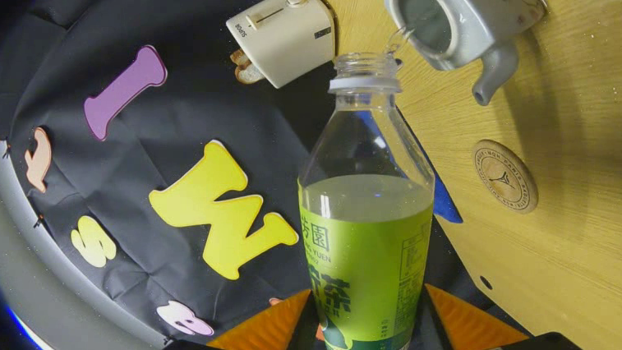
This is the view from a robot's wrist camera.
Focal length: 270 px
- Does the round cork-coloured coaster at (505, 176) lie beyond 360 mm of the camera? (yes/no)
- no
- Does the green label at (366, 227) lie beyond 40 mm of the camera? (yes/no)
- yes
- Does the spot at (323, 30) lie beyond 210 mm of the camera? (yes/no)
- yes
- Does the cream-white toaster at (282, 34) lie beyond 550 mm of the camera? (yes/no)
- no
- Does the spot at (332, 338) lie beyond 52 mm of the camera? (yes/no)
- yes
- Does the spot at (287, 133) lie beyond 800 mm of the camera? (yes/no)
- no
